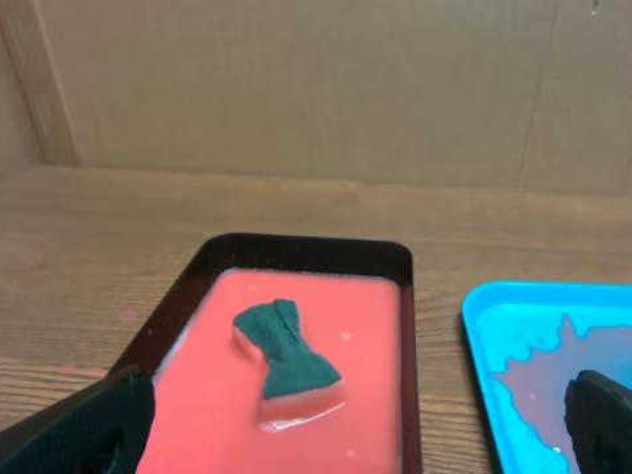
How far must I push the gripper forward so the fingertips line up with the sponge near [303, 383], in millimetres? 128 mm
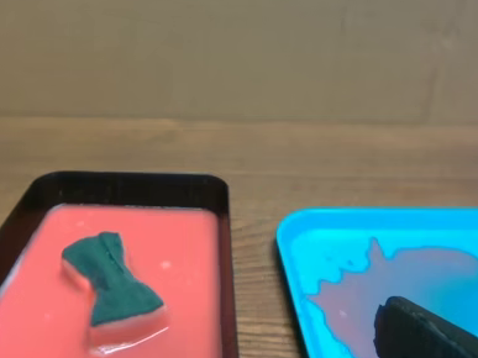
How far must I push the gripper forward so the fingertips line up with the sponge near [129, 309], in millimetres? 128 mm
